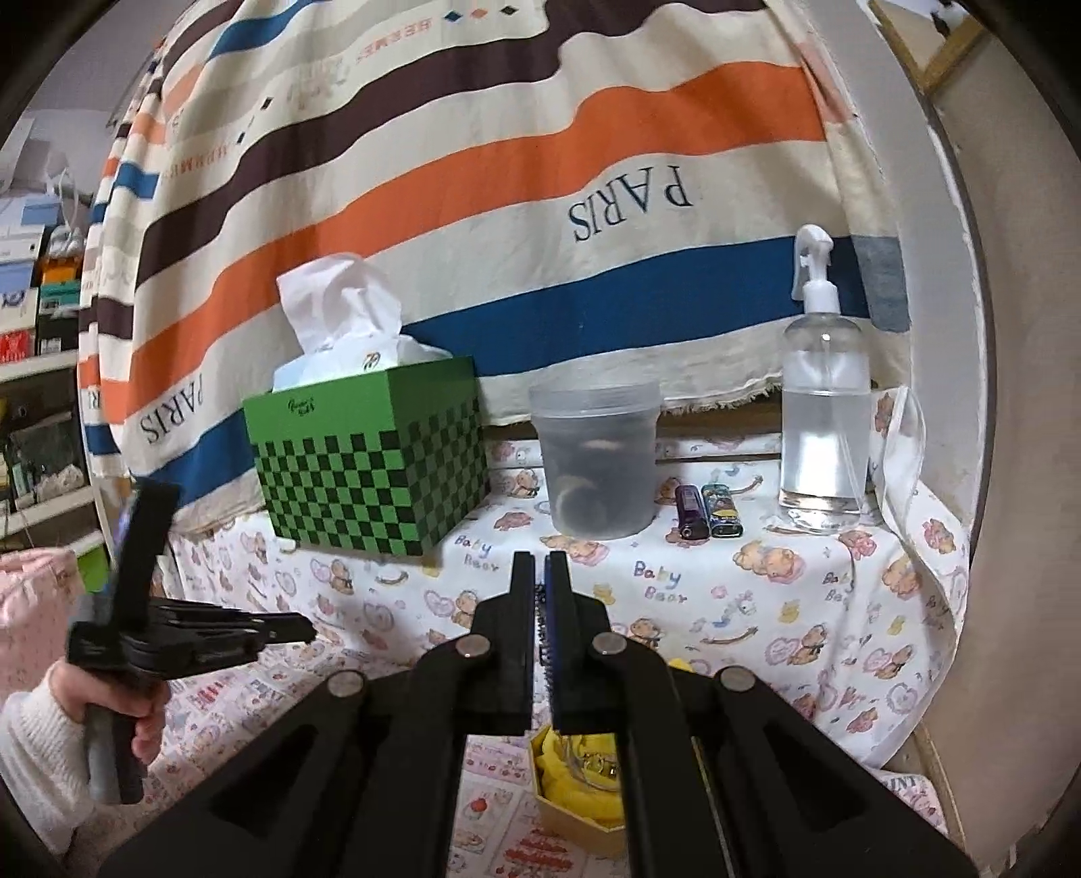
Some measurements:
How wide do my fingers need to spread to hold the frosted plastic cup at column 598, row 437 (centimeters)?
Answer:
Somewhere near 7.7 centimeters.
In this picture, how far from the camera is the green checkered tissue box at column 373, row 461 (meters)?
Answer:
About 0.268 meters from the camera.
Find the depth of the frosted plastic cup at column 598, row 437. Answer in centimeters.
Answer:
About 26.2 centimeters from the camera.
